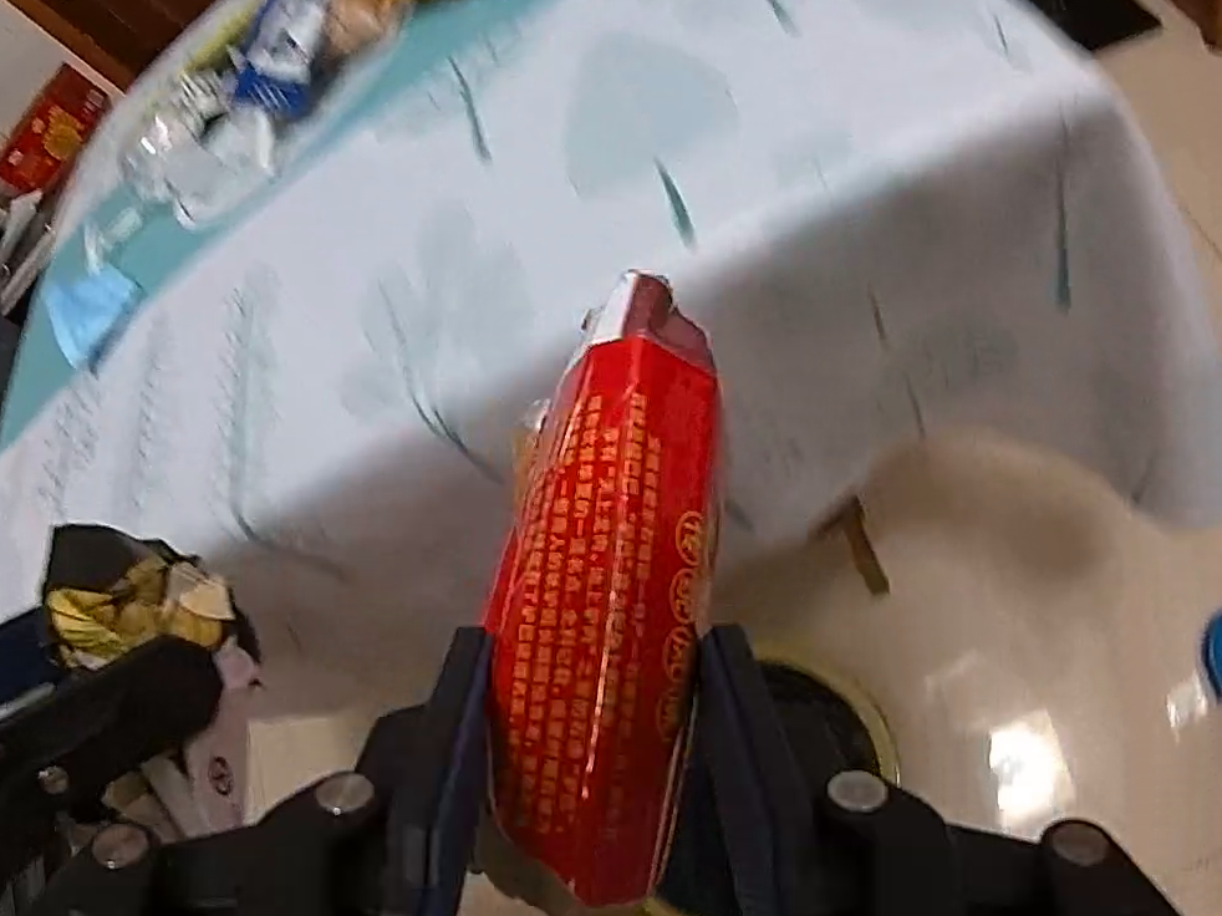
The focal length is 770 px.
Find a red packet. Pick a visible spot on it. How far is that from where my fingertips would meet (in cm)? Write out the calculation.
Where the fingertips would meet: pixel (602, 659), depth ≈ 12.9 cm
Red packet: pixel (596, 600), depth ≈ 10.4 cm
Forward = object depth - fingertip depth = 10.4 - 12.9 = -2.5 cm
Right of the fingertips ≈ -0.1 cm
Down from the fingertips ≈ -1.6 cm
Total distance = √(forward² + right² + down²) = √((-2.5)² + (-0.1)² + (-1.6)²) = 3.0 cm
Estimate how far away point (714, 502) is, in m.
0.119
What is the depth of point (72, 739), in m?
0.094
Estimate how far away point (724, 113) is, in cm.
21.1
